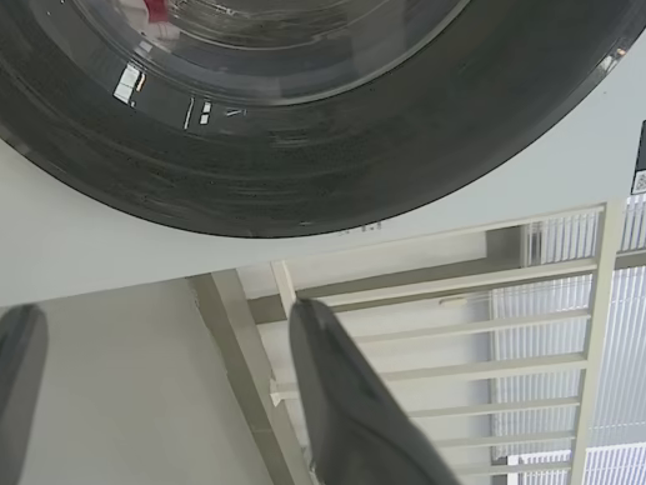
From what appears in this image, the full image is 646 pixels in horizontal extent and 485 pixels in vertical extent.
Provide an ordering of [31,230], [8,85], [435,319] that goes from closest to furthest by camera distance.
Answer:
[8,85] → [31,230] → [435,319]

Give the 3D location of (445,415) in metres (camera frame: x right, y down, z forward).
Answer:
(0.290, 0.421, 1.604)

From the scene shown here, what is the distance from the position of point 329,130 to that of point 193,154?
3.58 inches

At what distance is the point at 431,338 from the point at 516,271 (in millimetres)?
248

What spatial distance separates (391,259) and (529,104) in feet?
3.52

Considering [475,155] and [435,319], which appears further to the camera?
[435,319]

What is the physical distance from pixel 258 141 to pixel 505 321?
1.21 meters

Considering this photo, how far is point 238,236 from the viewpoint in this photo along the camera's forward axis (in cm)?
44.6

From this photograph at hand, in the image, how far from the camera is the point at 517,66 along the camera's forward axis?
38.2 cm

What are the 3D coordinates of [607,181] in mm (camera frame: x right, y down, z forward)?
(200, -45, 483)

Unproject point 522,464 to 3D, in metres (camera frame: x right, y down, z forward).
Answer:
(0.528, 0.598, 1.817)

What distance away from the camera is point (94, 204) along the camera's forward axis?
452 mm

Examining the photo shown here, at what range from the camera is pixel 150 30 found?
401mm

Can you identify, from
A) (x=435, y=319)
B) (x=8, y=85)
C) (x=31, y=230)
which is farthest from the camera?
(x=435, y=319)

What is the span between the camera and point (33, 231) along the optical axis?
1.531 ft

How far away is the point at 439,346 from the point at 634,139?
115.1 cm

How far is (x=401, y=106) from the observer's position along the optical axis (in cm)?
39.8

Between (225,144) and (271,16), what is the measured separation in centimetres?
9.6

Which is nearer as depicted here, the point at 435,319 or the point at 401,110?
the point at 401,110

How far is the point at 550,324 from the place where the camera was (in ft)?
5.01

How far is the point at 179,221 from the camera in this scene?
42.6cm

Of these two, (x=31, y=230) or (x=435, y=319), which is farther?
(x=435, y=319)

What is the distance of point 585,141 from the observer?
457 millimetres
